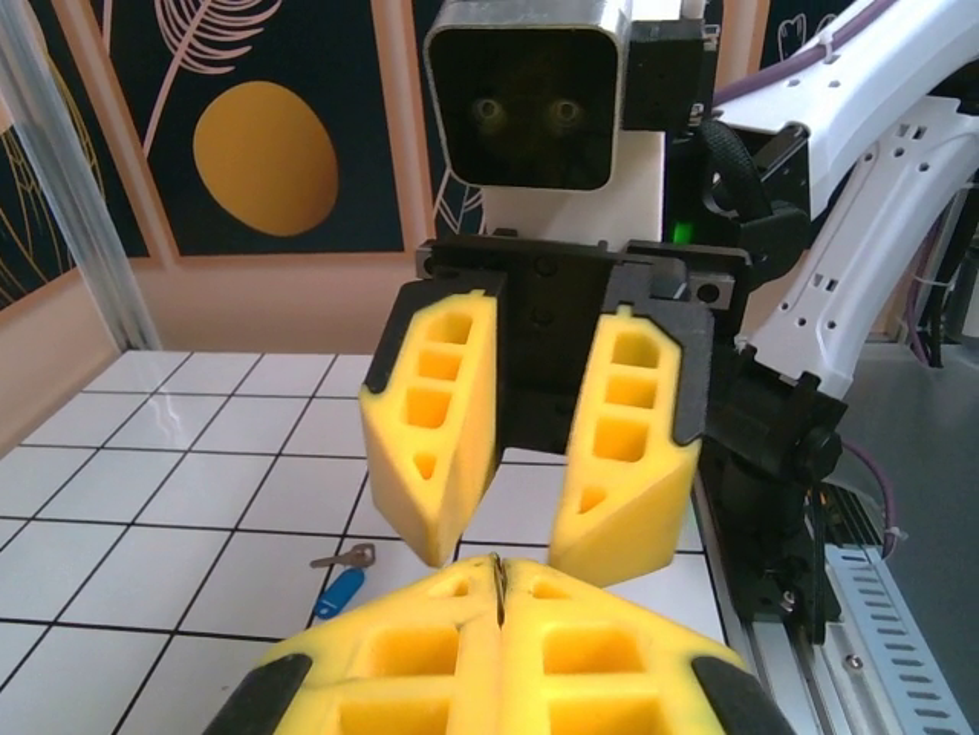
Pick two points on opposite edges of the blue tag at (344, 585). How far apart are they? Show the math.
Real span ≈ 4.6 cm
Edges: (320, 618), (358, 568)
Span in the image = √((358 − 320)² + (618 − 568)²) = 63 px
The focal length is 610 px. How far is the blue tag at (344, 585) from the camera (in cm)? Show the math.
Depth = focal length × real span / span in the image = 610 × 4.6 / 63 = 44.5 cm
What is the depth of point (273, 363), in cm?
76.4
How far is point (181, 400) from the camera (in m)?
0.705
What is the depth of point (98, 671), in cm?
42.4
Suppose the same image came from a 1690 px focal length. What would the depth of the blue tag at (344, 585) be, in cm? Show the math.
Depth = focal length × real span / span in the image = 1690 × 4.6 / 63 = 123.4 cm
